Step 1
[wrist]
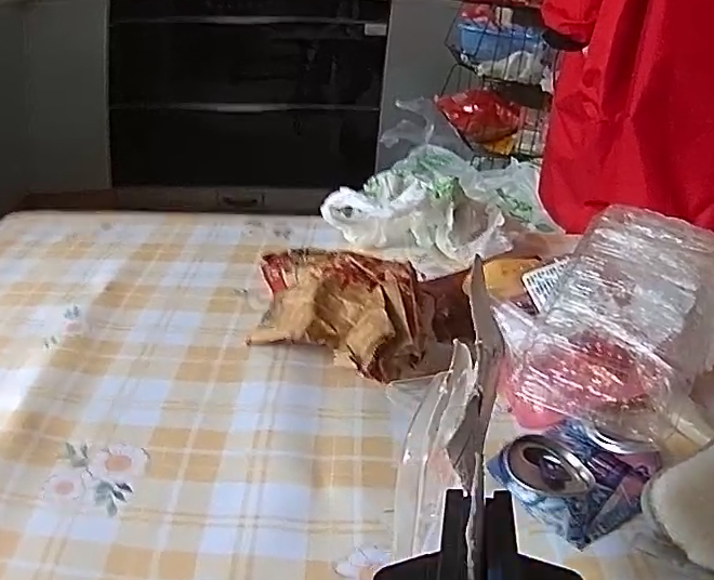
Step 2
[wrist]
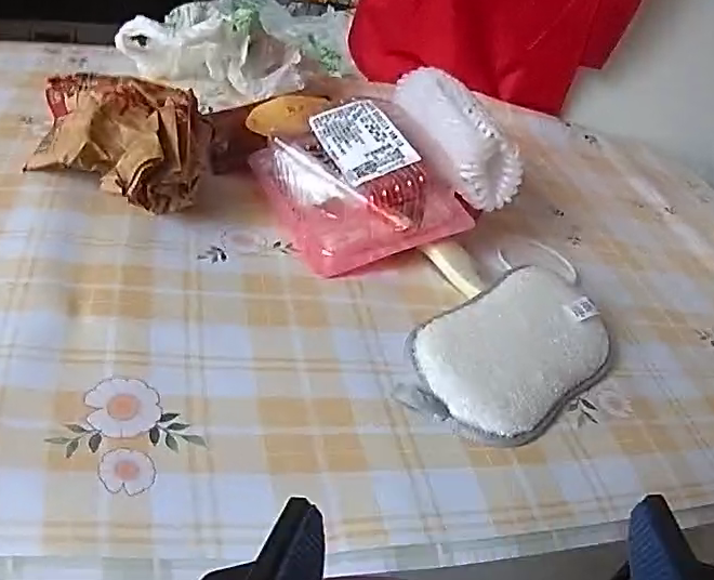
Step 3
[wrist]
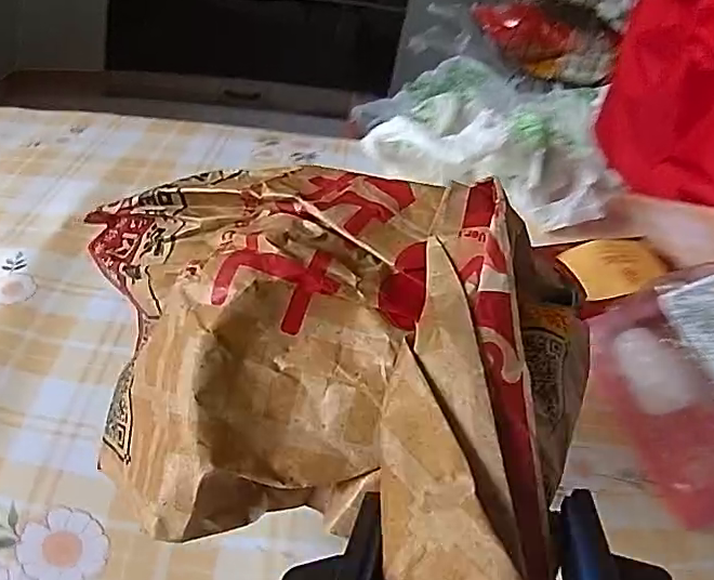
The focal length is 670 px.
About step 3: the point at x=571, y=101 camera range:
1.23 m
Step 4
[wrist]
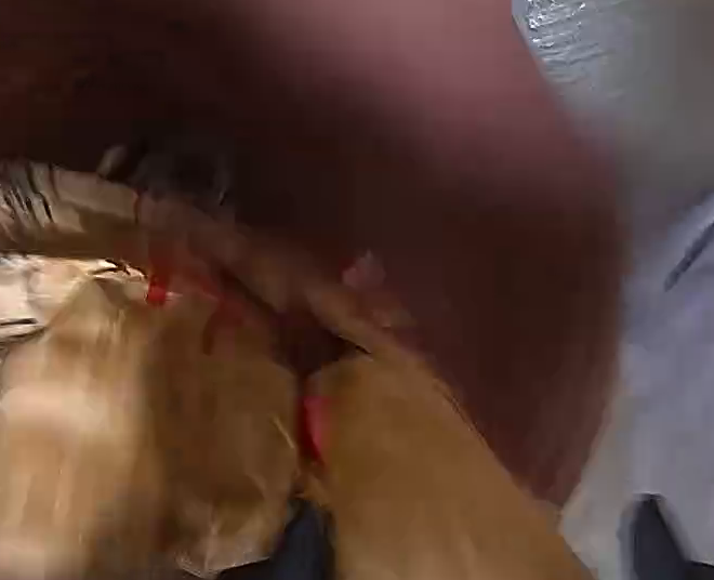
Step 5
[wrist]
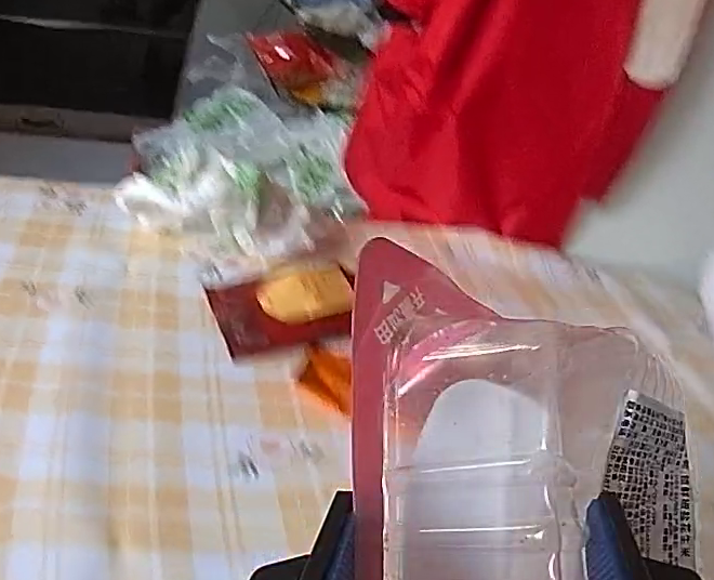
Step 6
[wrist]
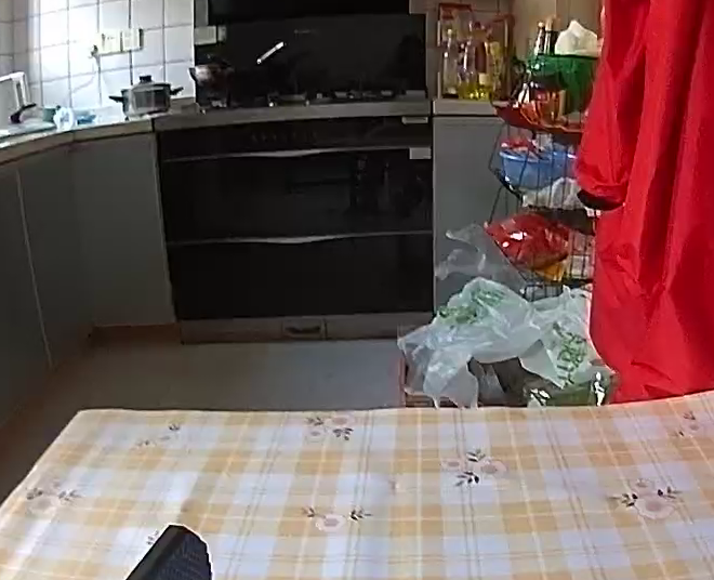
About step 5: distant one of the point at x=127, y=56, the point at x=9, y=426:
The point at x=127, y=56
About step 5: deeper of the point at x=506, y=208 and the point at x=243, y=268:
The point at x=506, y=208
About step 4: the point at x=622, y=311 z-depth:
0.25 m
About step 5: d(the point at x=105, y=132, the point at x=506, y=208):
1.59 m
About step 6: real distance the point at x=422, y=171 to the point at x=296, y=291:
0.58 m
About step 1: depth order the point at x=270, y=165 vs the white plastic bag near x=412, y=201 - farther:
The point at x=270, y=165
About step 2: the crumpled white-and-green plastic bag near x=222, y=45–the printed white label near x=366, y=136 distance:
0.22 m
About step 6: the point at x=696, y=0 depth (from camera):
0.63 m
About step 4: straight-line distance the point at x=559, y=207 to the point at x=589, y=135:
0.03 m
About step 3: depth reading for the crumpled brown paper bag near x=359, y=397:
0.12 m
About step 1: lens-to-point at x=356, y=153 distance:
2.17 m
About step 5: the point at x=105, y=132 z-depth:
1.99 m
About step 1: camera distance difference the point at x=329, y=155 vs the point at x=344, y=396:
1.72 m
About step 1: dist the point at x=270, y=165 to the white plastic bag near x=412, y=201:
1.64 m
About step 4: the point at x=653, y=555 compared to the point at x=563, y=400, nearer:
The point at x=653, y=555
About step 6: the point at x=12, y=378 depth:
1.72 m
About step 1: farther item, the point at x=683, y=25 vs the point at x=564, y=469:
The point at x=683, y=25
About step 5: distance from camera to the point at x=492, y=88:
0.71 m
